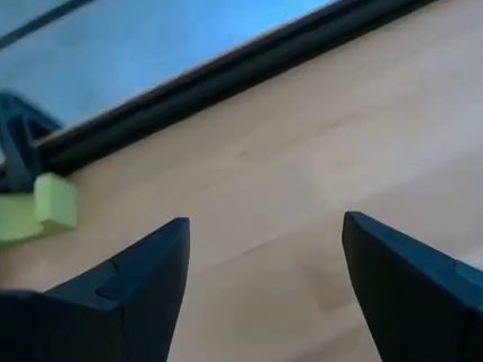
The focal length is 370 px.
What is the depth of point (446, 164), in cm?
21.3
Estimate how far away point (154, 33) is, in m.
1.412
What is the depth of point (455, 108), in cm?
22.2
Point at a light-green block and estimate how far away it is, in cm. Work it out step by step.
Location: (8, 218)
Opposite edges: (14, 193), (27, 240)
Size in pixels = √((27 − 14)² + (240 − 193)²) = 49 px
Physical size ≈ 3.3 cm
Depth = focal length × physical size ÷ size in pixels = 370 × 3.3 ÷ 49 = 24.9 cm
